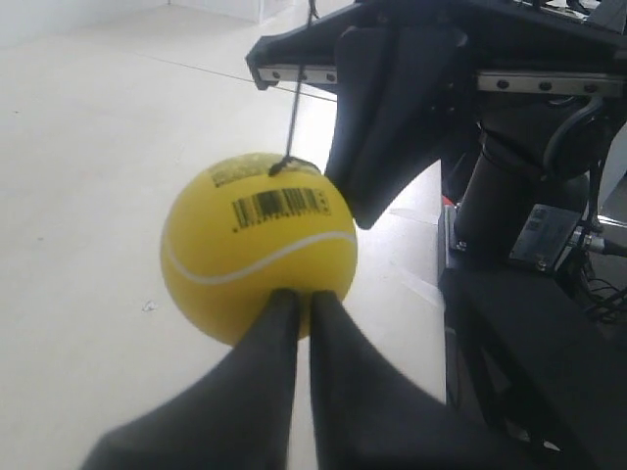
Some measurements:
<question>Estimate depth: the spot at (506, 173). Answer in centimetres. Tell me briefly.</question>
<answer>Somewhere near 41.2 cm.</answer>
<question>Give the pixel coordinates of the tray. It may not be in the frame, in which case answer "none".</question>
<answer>none</answer>
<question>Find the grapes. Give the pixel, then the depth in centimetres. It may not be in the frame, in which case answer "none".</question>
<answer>none</answer>
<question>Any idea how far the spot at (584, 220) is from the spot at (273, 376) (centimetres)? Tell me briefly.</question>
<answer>Roughly 44.2 cm.</answer>
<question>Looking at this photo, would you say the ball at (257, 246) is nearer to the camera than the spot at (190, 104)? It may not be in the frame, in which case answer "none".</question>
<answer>Yes.</answer>
